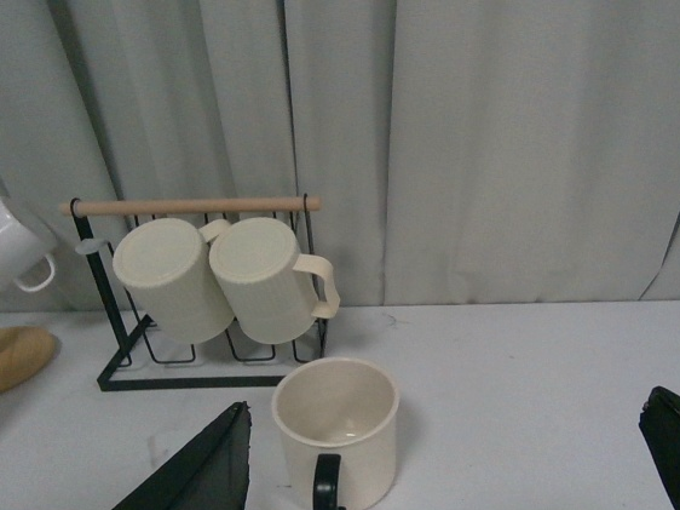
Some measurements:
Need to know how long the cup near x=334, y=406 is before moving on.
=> 11.9 centimeters
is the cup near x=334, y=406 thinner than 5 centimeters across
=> no
